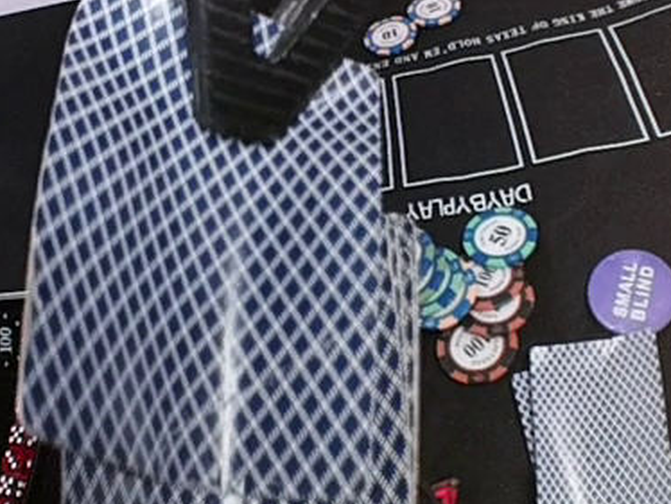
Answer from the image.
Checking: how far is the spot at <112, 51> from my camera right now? 8.7 centimetres
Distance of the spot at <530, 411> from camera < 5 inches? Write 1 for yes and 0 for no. 0
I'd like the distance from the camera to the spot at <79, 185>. 7.2 centimetres
